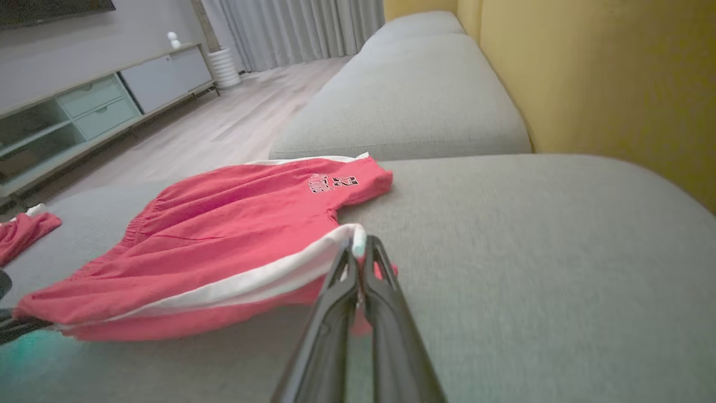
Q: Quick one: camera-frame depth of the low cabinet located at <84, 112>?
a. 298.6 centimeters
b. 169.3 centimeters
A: b.
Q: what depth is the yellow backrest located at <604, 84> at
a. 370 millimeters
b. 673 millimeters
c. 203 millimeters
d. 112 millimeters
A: a.
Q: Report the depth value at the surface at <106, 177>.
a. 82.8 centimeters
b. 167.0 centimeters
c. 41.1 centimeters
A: b.
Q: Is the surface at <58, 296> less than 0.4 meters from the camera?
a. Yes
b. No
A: a.
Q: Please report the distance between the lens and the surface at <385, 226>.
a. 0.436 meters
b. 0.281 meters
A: b.
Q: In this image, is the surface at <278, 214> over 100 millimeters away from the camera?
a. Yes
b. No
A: a.
